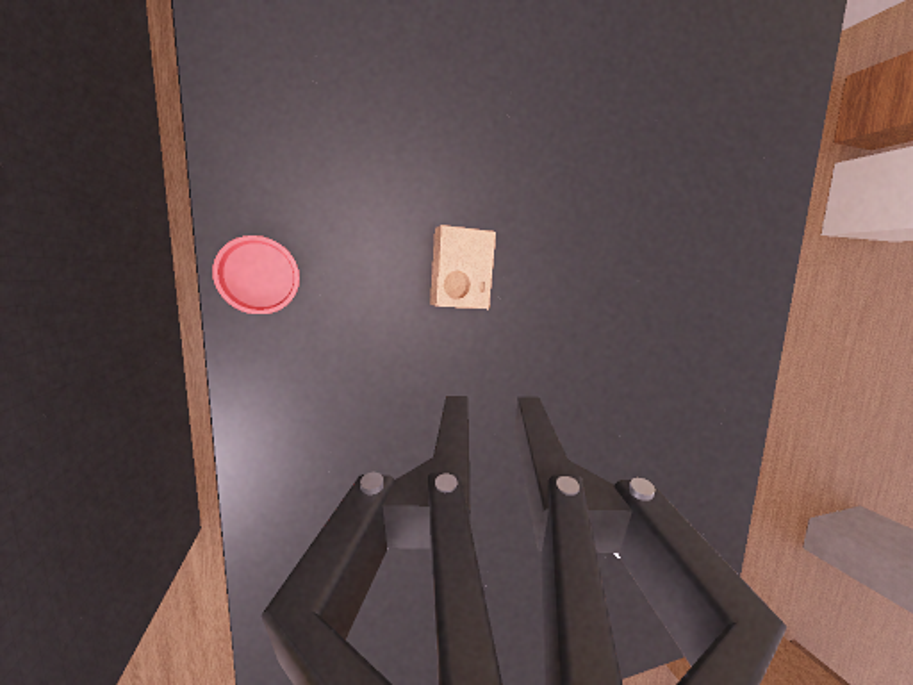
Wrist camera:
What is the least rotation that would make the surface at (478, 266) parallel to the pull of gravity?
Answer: ~90 deg
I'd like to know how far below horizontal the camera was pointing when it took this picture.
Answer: ~70 deg
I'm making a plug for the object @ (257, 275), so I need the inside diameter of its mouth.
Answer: ~67 millimeters
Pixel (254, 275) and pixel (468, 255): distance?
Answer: ~217 millimeters
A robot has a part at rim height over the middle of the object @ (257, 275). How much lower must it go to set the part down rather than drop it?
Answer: ~10 millimeters
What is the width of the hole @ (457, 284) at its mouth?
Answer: ~31 millimeters
